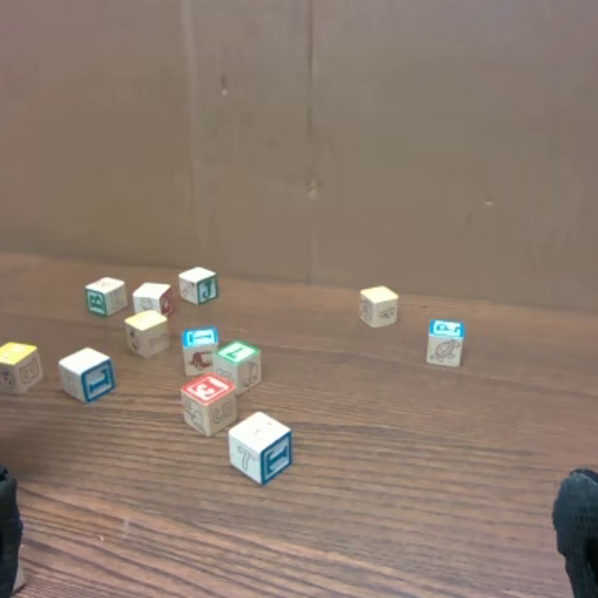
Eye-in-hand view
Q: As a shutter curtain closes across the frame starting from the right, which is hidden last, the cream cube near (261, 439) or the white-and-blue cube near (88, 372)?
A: The white-and-blue cube
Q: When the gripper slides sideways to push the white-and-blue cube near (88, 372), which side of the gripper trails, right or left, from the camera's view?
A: Right
